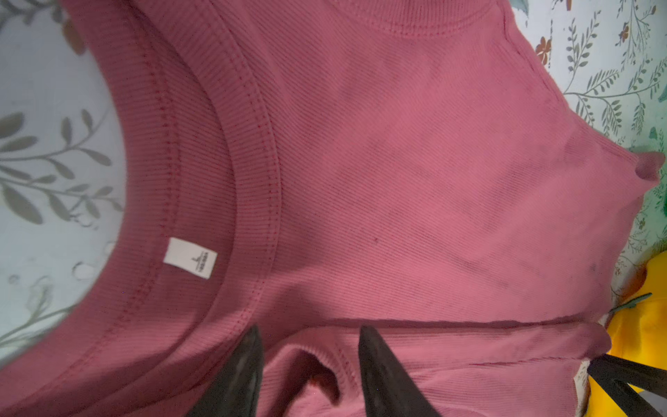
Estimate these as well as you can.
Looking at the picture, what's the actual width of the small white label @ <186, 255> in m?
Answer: 0.010 meters.
